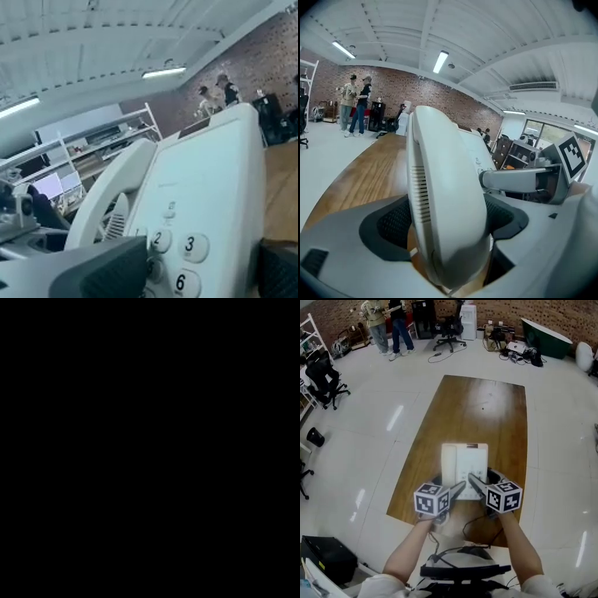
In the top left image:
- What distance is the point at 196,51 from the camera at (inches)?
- The estimated depth of the point at 196,51 from the camera is 156.8 inches.
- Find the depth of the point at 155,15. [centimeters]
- Looking through the camera, the point at 155,15 is about 234.9 centimeters away.
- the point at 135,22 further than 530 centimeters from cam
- nope
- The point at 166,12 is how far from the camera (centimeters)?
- Measured from the camera, the point at 166,12 is 231.9 centimeters away.
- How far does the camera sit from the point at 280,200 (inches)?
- The point at 280,200 has a depth from the camera of 11.5 inches.
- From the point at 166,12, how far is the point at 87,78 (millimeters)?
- The distance separating the point at 166,12 and the point at 87,78 is roughly 2020 millimeters.
